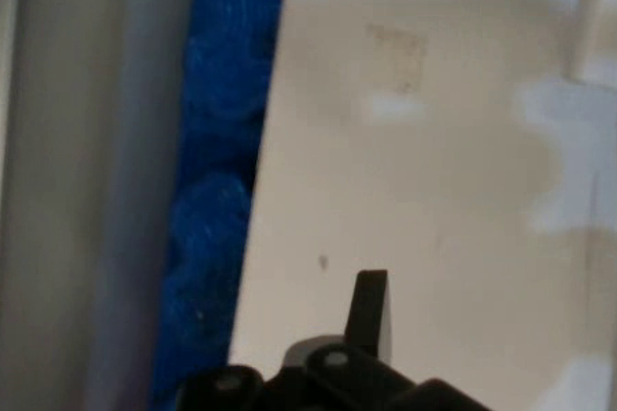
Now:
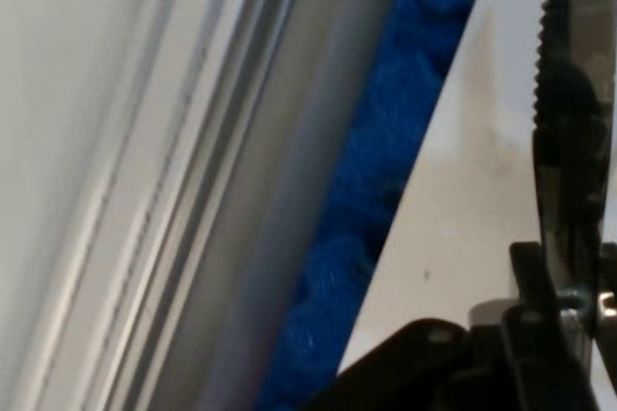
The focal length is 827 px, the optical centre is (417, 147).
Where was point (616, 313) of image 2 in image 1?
on the gripper
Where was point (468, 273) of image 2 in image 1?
[385, 250]
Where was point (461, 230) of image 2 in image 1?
[363, 190]
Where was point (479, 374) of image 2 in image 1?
moved
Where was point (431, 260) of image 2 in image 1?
[327, 241]
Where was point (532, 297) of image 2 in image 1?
on the gripper
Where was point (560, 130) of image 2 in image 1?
moved
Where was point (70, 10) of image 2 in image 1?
out of view
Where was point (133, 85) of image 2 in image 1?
out of view
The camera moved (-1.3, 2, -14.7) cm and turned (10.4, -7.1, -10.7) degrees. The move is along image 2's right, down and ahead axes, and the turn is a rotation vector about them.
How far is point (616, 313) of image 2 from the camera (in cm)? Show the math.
Same point in image 1: it moves with the camera, so can't triangulate
Depth ≈ 15.2 cm
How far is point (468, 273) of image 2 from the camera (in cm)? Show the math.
Same point in image 1: (385, 250)
Lens distortion: small
Without the rotation = (385, 250) rotated by (-10.4, 7.1, 10.7) degrees = (454, 409)
Parallax in y = 409 - 273 = 136 px
Pixels from centre = 409 - 147 = 262 px
Depth = (focal length · move down - pixels from centre · move ahead) / parallax = (827 · 2 - 262 · (-14.7)) / 136 = (1654 - (-3851.4)) / 136 = 5505.4 / 136 = 40.5 cm
